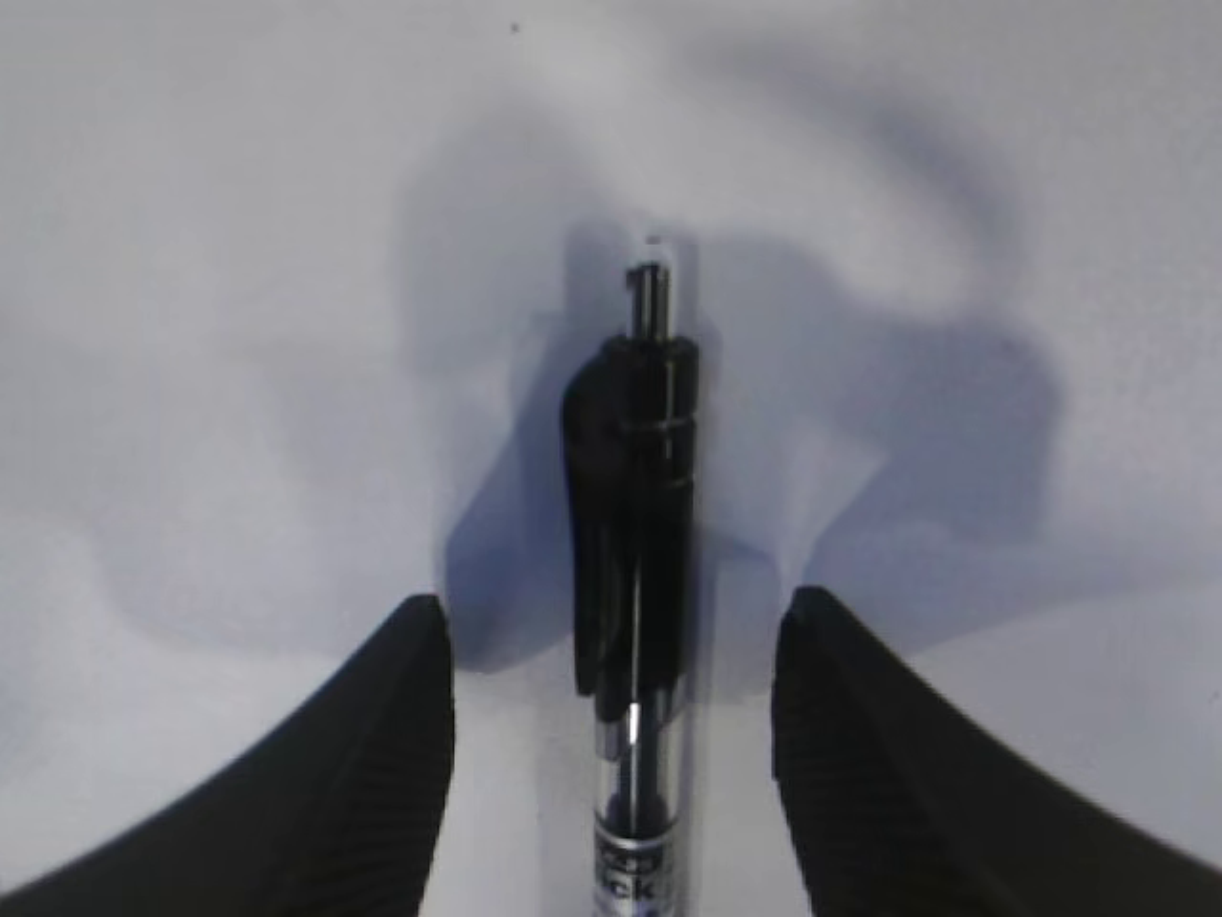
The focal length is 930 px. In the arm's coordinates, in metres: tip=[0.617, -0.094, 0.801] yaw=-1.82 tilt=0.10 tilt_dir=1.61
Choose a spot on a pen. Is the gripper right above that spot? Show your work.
Pen: pixel (638, 575)
Going straight down, the gripper lands at: (604, 618)
Offset right in the picture: about 0.004 m
Offset up in the picture: about 0.011 m
Picture right, in the arm's axes = (cos(yaw), sin(yaw)) = (cos(-1.82), sin(-1.82)) = (-0.247, -0.969)
Picture up, in the arm's axes = (-sin(yaw), cos(yaw)) = (0.969, -0.247)
Move = offset right * picture right + offset up * picture up = 0.004 * (-0.247, -0.969) + 0.011 * (0.969, -0.247) = (0.010, -0.007) m
New position = tip + move = (0.617, -0.094) + (0.010, -0.007) = (0.627, -0.101) m
Distance to move = sqrt(0.010^2 + (-0.007)^2) = 0.012 m
Lined up (within 0.02 m)? 0.012 < 0.02, so yes
